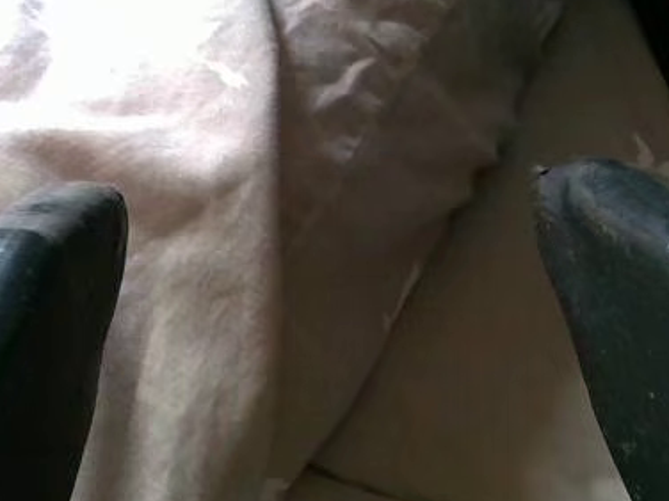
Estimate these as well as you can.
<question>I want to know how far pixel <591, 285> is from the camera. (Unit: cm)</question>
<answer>8.7</answer>
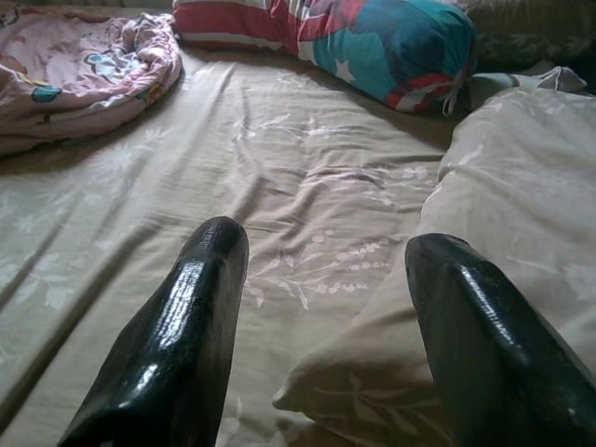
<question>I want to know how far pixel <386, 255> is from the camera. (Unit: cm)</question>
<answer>49.2</answer>
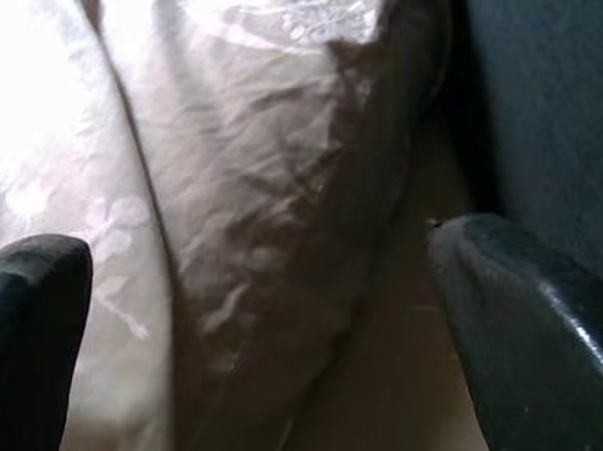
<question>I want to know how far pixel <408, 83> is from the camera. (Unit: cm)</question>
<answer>38.6</answer>
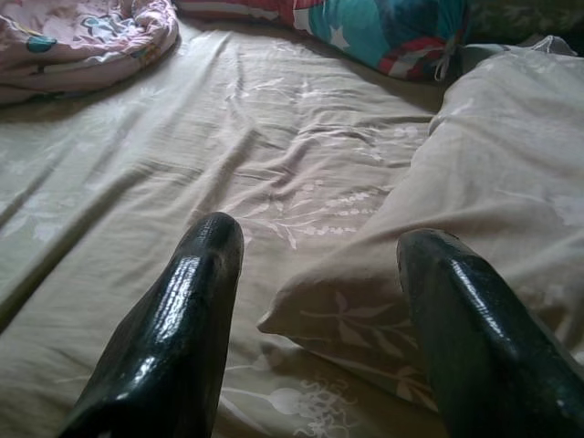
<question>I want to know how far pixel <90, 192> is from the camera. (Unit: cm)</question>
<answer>48.2</answer>
